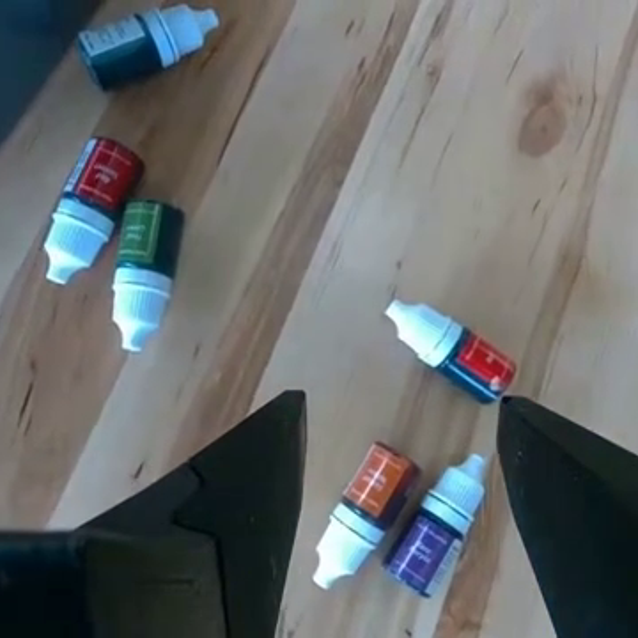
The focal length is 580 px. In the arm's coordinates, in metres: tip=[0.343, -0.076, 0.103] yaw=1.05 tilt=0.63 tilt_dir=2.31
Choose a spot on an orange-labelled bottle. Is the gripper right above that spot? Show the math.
Orange-labelled bottle: pixel (365, 500)
Going straight down, the gripper lands at: (332, 445)
Error right in the image ≈ 0.008 m
Error up in the image ≈ -0.018 m
Image right, in the arm's axes = (cos(yaw), sin(yaw)) = (cos(1.05), sin(1.05)) = (0.498, 0.867)
Image up, in the arm's axes = (-sin(yaw), cos(yaw)) = (-0.867, 0.498)
Move = error right × image right + error up × image up = 0.008 × (0.498, 0.867) + (-0.018) × (-0.867, 0.498) = (0.020, -0.002) m
Goal = tip + move = (0.343, -0.076) + (0.020, -0.002) = (0.363, -0.078) m
Length of the move = √(0.020² + (-0.002)²) = 0.02010 m
Lined up (within 0.02 m)? 0.02010 ≥ 0.02, so no
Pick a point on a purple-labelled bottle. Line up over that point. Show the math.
Purple-labelled bottle: pixel (433, 527)
Going straight down, the gripper lands at: (332, 445)
Error right in the image ≈ 0.031 m
Error up in the image ≈ -0.027 m
Image right, in the arm's axes = (cos(yaw), sin(yaw)) = (cos(1.05), sin(1.05)) = (0.498, 0.867)
Image up, in the arm's axes = (-sin(yaw), cos(yaw)) = (-0.867, 0.498)
Move = error right × image right + error up × image up = 0.031 × (0.498, 0.867) + (-0.027) × (-0.867, 0.498) = (0.039, 0.013) m
Goal = tip + move = (0.343, -0.076) + (0.039, 0.013) = (0.382, -0.063) m
Length of the move = √(0.039² + 0.013²) = 0.041 m
Lined up to begin with (within 0.02 m)? 0.041 ≥ 0.02, so no
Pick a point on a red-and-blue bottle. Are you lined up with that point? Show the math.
Red-and-blue bottle: pixel (456, 355)
Going straight down, the gripper lands at: (332, 445)
Error right in the image ≈ 0.039 m
Error up in the image ≈ 0.029 m
Image right, in the arm's axes = (cos(yaw), sin(yaw)) = (cos(1.05), sin(1.05)) = (0.498, 0.867)
Image up, in the arm's axes = (-sin(yaw), cos(yaw)) = (-0.867, 0.498)
Move = error right × image right + error up × image up = 0.039 × (0.498, 0.867) + 0.029 × (-0.867, 0.498) = (-0.006, 0.048) m
Goal = tip + move = (0.343, -0.076) + (-0.006, 0.048) = (0.337, -0.028) m
Length of the move = √((-0.006)² + 0.048²) = 0.048 m
Lined up (within 0.02 m)? 0.048 ≥ 0.02, so no
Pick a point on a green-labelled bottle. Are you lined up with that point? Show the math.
Green-labelled bottle: pixel (140, 270)
Going straight down, the gripper lands at: (332, 445)
Error right in the image ≈ -0.065 m
Error up in the image ≈ 0.051 m
Image right, in the arm's axes = (cos(yaw), sin(yaw)) = (cos(1.05), sin(1.05)) = (0.498, 0.867)
Image up, in the arm's axes = (-sin(yaw), cos(yaw)) = (-0.867, 0.498)
Move = error right × image right + error up × image up = -0.065 × (0.498, 0.867) + 0.051 × (-0.867, 0.498) = (-0.077, -0.031) m
Goal = tip + move = (0.343, -0.076) + (-0.077, -0.031) = (0.266, -0.107) m
Length of the move = √((-0.077)² + (-0.031)²) = 0.083 m
Lined up (within 0.02 m)? 0.083 ≥ 0.02, so no
